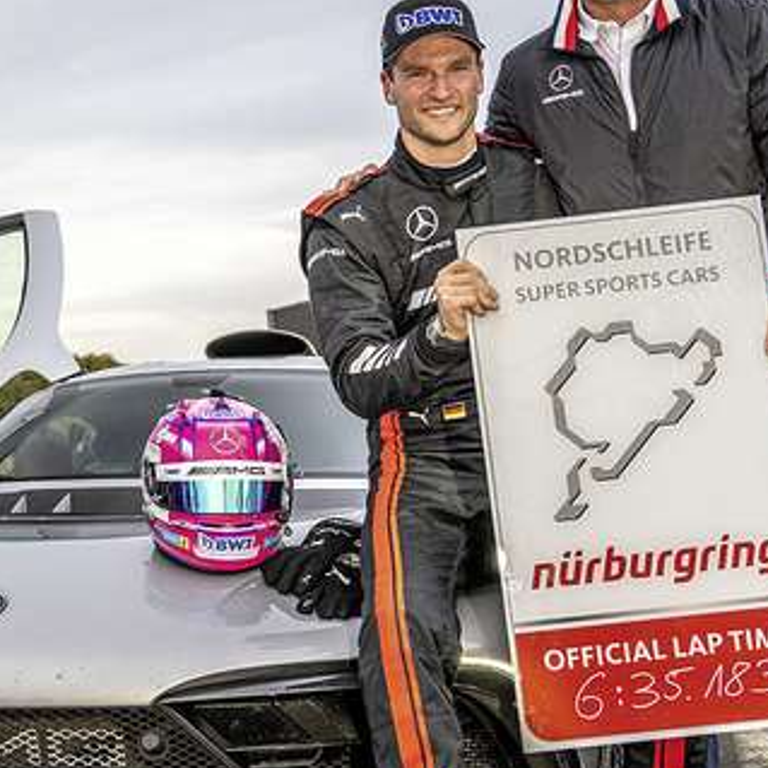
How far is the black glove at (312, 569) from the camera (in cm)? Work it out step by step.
Edge pixels: (324, 519), (323, 620)
Physical size ~ 18.8 cm
Size in pixels = sqrt((324 - 323)**2 + (620 - 519)**2) = 101 px
Focal length ~ 1660 px
Depth = focal length * physical size / size in pixels = 1660 * 18.8 / 101 = 309.0 cm
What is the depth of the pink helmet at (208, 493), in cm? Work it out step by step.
Edge pixels: (216, 390), (216, 573)
Physical size ~ 35.5 cm
Size in pixels = 573 - 390 = 183 px
Depth = focal length * physical size / size in pixels = 1660 * 35.5 / 183 = 322.0 cm
